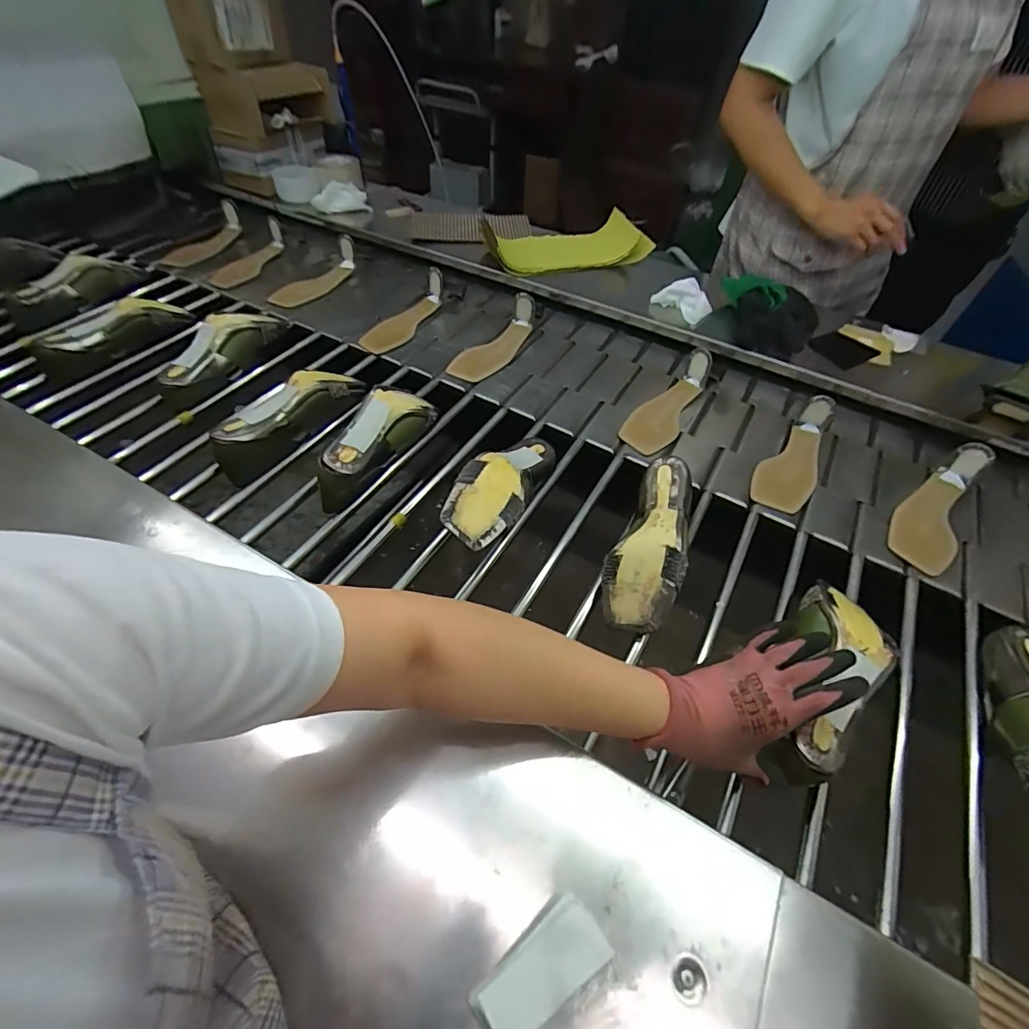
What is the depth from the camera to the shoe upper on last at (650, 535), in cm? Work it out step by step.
Edge pixels: (687, 464), (612, 626)
Physical size across the line of sight ≈ 20.7 cm
Size in the image = √((687 - 612)² + (626 - 464)²) = 179 px
Focal length ≈ 490 px
Distance from the camera = focal length · physical size / size in the image = 490 · 20.7 / 179 = 56.7 cm
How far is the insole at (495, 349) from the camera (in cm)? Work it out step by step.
Edge pixels: (533, 298), (454, 378)
Physical size across the line of sight ≈ 19.1 cm
Size in the image = √((533 - 454)² + (378 - 298)²) = 112 px
Distance from the camera = focal length · physical size / size in the image = 490 · 19.1 / 112 = 83.6 cm
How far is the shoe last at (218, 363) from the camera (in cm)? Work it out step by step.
Edge pixels: (264, 314), (174, 407)
Physical size across the line of sight ≈ 19.5 cm
Size in the image = √((264 - 174)² + (407 - 314)²) = 129 px
Distance from the camera = focal length · physical size / size in the image = 490 · 19.5 / 129 = 74.1 cm
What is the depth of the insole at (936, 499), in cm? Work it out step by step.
Edge pixels: (972, 442), (921, 573)
Physical size across the line of sight ≈ 18.2 cm
Size in the image = √((972 - 921)² + (573 - 442)²) = 141 px
Distance from the camera = focal length · physical size / size in the image = 490 · 18.2 / 141 = 63.2 cm
